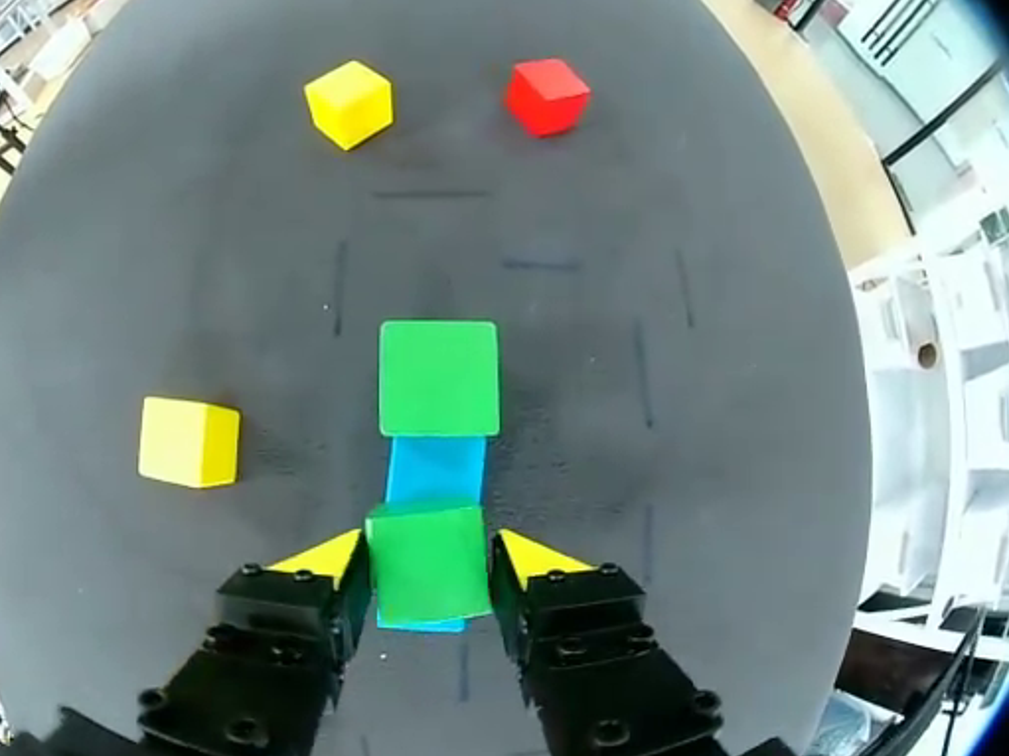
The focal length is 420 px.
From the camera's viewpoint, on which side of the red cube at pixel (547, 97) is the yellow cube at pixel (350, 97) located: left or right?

left

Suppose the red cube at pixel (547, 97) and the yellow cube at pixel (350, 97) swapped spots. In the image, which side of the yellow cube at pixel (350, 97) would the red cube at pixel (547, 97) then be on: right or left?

left

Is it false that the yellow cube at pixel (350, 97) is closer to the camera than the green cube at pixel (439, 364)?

yes

